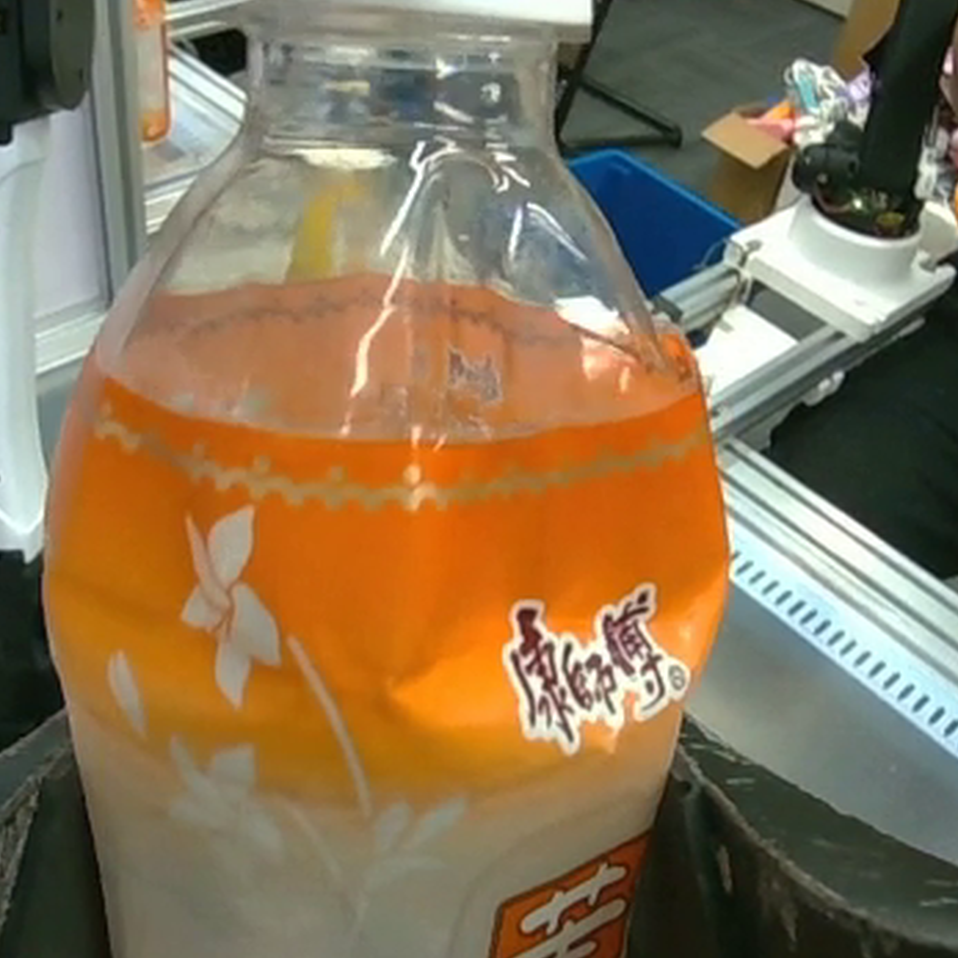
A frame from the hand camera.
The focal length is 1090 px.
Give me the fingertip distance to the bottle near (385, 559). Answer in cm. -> 7.3
